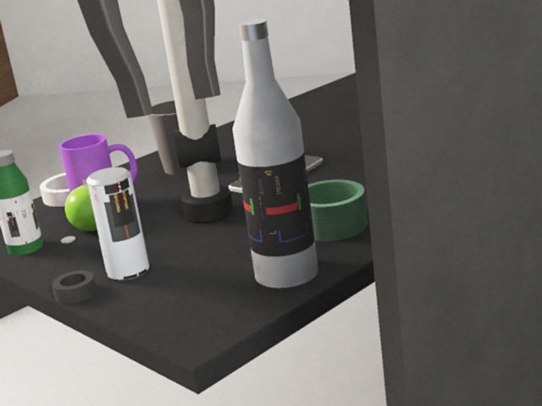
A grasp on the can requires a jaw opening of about 5.1 centimeters.
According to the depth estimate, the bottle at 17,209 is 117.1 centimeters from the camera.
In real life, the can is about 14.0 centimeters long.
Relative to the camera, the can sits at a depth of 104.3 centimeters.
